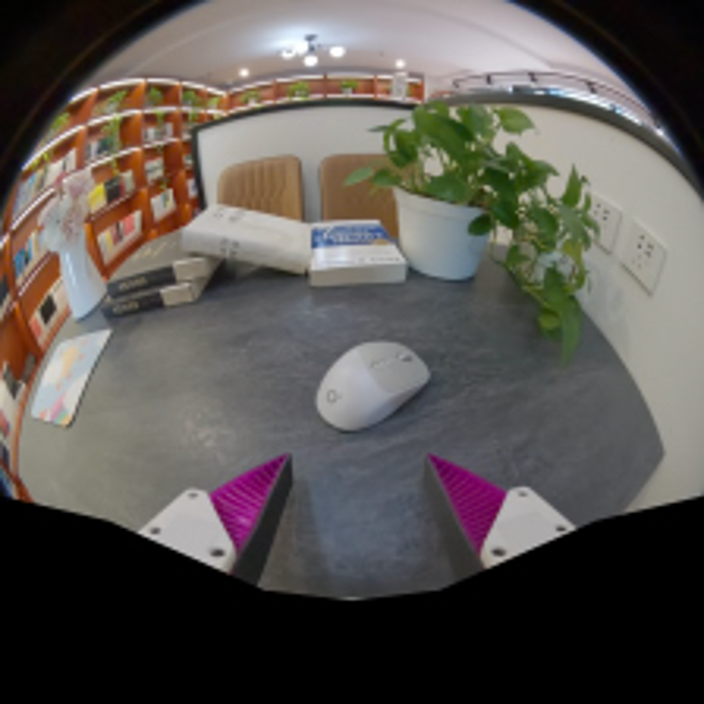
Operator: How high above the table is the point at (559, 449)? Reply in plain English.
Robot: It's 0.0 cm up.
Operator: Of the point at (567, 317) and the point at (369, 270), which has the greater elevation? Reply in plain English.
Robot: It's the point at (567, 317).
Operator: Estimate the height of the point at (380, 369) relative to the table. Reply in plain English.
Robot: Its height is 3.9 cm.
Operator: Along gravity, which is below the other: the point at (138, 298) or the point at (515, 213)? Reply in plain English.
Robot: The point at (138, 298) is lower.
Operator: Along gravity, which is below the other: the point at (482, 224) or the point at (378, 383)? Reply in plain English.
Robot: It's the point at (378, 383).
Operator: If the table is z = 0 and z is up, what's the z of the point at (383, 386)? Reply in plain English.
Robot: It's 3.6 cm up.
